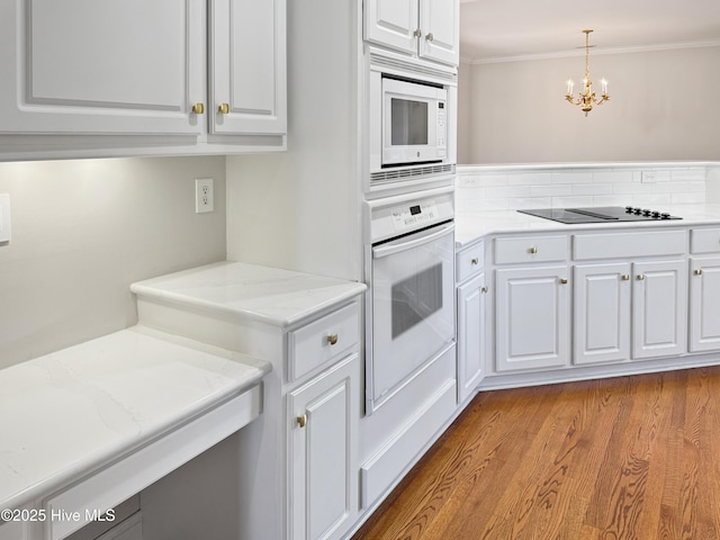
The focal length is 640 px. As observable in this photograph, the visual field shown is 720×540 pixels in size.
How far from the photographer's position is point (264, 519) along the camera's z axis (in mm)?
1730

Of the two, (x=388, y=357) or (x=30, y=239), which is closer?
(x=30, y=239)

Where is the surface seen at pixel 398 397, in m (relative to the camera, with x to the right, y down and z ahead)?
(0.14, 0.47, 2.39)

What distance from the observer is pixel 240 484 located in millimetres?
1769

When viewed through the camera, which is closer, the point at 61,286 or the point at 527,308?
the point at 61,286

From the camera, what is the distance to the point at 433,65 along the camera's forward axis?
2.46 metres

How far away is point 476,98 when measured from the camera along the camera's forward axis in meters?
8.52

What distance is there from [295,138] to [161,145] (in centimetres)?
61

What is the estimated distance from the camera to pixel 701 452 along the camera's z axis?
9.14ft

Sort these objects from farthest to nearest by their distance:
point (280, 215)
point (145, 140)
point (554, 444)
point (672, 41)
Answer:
point (672, 41)
point (554, 444)
point (280, 215)
point (145, 140)

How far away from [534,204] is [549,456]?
1.89m

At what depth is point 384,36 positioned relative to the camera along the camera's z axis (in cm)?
207

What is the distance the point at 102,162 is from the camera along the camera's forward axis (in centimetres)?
185

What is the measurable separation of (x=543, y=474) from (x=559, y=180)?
2.19 metres

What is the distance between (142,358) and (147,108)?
2.16ft

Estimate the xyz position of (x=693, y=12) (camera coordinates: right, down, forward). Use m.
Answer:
(2.98, -2.30, 5.76)

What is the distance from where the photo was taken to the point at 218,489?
1801mm

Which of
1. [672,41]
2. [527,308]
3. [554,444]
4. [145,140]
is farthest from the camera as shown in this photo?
[672,41]

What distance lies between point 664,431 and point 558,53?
610 centimetres

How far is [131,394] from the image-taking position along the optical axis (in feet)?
4.81

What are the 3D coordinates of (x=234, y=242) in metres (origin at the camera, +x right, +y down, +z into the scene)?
(-0.45, -0.10, 2.34)

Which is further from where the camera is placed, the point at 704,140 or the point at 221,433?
the point at 704,140

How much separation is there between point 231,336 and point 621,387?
2.58 metres
